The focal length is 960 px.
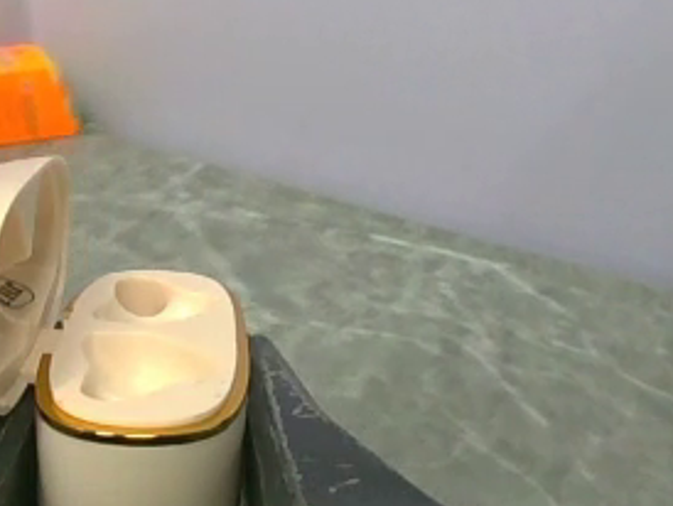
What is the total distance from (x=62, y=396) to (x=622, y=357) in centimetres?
56.7

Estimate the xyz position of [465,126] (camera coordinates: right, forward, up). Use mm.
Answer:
(97, 760, 98)

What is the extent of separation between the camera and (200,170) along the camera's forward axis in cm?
81.4

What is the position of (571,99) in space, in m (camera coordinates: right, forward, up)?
(0.165, 0.718, 0.110)

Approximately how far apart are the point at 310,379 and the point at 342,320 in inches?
2.72

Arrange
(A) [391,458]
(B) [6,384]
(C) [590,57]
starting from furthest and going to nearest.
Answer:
(C) [590,57] > (A) [391,458] > (B) [6,384]

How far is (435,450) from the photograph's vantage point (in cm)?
53.2

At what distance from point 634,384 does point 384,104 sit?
0.299 meters

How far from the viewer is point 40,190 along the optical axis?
0.381 ft

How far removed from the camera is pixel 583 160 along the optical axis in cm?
73.4

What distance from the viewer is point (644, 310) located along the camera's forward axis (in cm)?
67.7

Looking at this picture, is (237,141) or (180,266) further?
(237,141)

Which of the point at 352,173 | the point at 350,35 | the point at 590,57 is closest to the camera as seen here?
the point at 590,57

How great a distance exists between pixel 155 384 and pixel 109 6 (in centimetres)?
80.5

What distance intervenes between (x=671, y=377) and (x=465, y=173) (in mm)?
236

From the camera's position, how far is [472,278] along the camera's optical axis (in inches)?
27.42

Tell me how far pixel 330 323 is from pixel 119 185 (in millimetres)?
247

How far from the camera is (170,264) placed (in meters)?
0.675

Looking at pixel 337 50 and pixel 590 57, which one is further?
pixel 337 50

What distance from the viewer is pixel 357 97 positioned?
0.788 m

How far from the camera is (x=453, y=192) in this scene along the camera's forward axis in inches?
31.00

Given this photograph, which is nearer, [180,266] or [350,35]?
[180,266]

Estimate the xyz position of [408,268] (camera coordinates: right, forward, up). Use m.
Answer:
(0.049, 0.699, -0.011)
